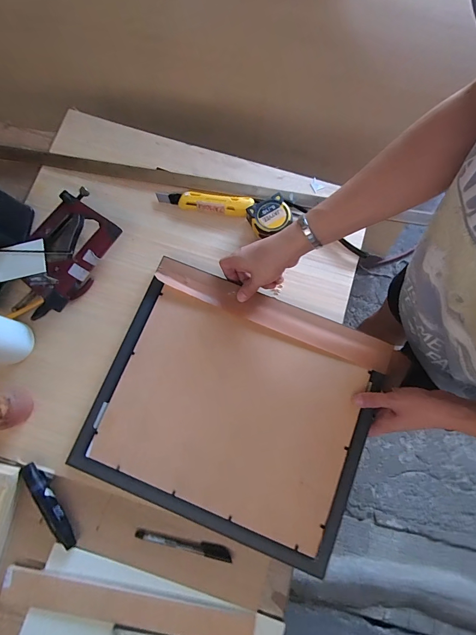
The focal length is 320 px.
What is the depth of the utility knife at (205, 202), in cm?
55.6
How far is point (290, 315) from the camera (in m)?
0.502
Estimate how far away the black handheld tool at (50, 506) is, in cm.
46.0
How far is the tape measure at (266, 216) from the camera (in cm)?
53.8
